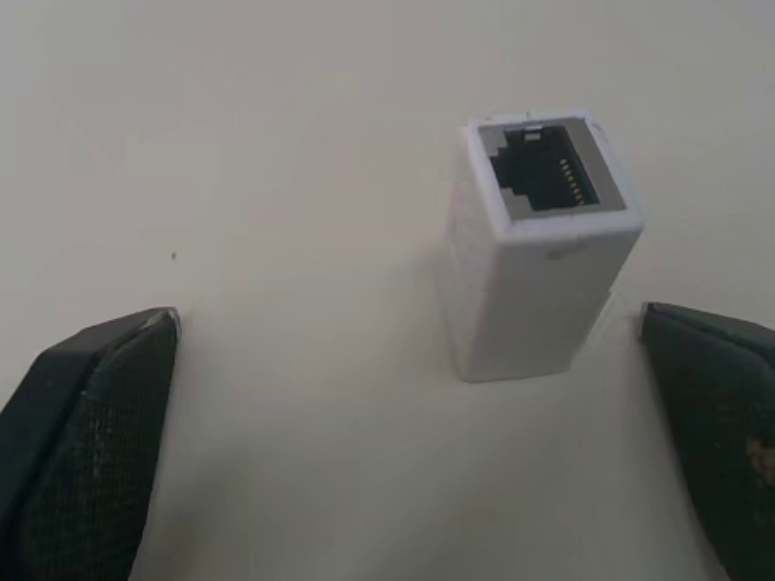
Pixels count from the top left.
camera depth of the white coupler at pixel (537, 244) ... 8 centimetres
